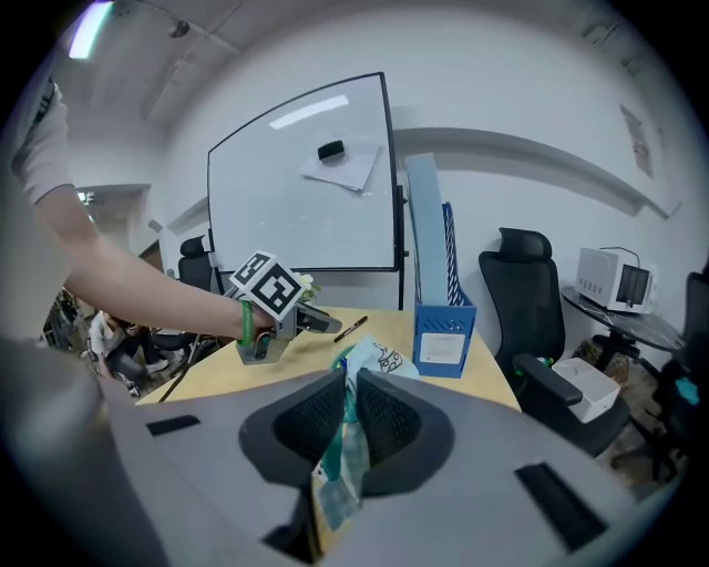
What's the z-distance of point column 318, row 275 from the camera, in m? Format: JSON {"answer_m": 1.084}
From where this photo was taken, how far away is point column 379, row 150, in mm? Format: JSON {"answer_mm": 519}
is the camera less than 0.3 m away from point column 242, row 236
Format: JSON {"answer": false}
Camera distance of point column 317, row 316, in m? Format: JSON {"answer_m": 0.276}
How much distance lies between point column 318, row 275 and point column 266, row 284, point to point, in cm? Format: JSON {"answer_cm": 89.4}
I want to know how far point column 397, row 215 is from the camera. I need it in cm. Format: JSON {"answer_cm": 58.0}
